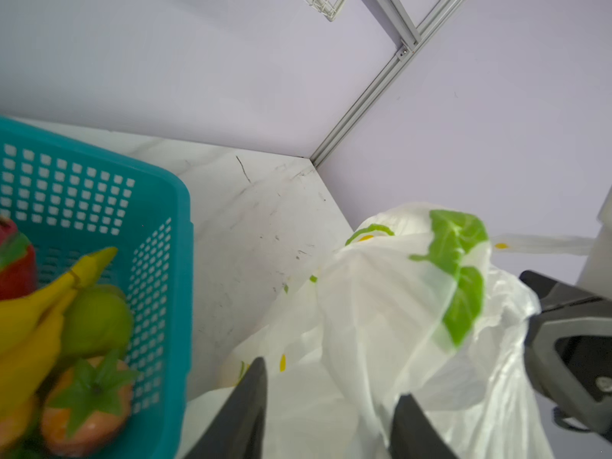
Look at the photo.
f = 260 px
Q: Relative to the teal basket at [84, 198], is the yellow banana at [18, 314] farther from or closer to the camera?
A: Closer
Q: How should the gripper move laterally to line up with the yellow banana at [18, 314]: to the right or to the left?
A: Left
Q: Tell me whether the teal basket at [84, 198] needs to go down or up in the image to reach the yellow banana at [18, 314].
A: Down
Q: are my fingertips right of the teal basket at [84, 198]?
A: Yep
